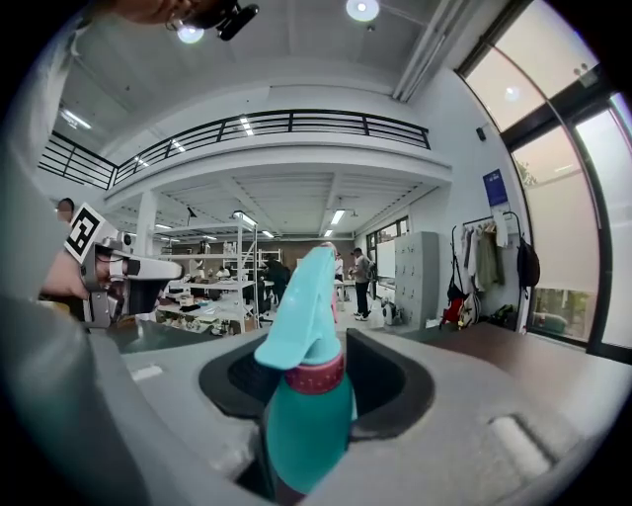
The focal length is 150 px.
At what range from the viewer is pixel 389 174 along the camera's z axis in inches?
76.16

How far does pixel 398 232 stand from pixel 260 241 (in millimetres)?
5132

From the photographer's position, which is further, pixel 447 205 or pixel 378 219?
pixel 378 219

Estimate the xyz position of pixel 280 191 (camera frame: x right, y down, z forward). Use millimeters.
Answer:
(-785, -1356, 3008)

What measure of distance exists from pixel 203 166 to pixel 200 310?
2.19m

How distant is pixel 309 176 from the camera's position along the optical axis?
2503mm

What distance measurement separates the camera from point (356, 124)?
6.672 ft

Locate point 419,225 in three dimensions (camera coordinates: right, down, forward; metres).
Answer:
(2.202, -0.625, 2.855)

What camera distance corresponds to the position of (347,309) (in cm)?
386.0

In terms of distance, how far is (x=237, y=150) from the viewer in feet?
5.58

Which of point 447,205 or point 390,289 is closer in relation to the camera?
point 447,205

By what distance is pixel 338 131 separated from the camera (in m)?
2.02

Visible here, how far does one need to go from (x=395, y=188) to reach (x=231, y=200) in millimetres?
3749

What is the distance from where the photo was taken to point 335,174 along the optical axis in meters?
2.14

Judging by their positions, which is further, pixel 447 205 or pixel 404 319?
pixel 404 319

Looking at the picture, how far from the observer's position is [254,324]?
2131 mm

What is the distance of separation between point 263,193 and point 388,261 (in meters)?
4.30

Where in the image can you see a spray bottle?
[301, 416]
